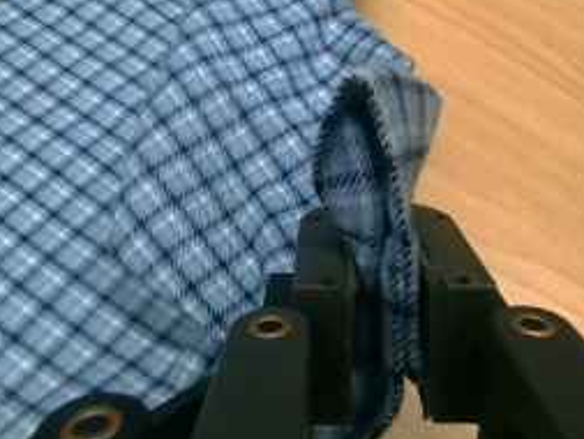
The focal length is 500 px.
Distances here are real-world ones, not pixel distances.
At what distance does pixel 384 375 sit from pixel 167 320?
8.0cm

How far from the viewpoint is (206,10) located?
191 mm

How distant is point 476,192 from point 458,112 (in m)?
0.037

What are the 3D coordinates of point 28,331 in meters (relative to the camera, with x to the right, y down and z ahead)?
(-0.073, 0.031, 0.146)

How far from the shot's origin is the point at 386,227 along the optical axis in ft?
0.299

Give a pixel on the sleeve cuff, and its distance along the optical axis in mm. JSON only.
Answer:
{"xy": [375, 179], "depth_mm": 90}

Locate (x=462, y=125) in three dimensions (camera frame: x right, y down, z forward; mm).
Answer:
(67, -37, 193)

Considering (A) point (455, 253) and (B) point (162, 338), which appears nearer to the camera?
(A) point (455, 253)

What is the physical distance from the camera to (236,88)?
177 mm

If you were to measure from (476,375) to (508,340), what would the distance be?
13 millimetres

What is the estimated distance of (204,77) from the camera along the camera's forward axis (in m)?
0.176

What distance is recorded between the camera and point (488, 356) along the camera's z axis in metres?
0.068

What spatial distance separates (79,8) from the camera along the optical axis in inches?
7.99

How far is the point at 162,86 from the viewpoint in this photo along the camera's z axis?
0.577ft

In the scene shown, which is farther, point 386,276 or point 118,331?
point 118,331

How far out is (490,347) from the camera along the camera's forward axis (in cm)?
6.8

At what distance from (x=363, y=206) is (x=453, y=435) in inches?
3.44

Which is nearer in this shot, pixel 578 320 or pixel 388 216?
pixel 388 216
